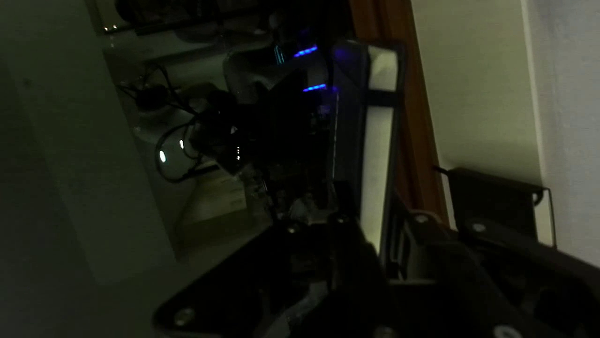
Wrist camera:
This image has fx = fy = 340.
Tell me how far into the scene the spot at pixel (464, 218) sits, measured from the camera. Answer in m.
0.354

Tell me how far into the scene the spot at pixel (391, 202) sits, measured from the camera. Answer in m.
0.148

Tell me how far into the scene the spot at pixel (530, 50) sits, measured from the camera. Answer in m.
0.239

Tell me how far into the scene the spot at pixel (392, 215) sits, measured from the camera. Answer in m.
0.147

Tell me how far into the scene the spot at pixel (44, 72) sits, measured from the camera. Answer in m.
3.513

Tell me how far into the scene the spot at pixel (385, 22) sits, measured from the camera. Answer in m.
0.394

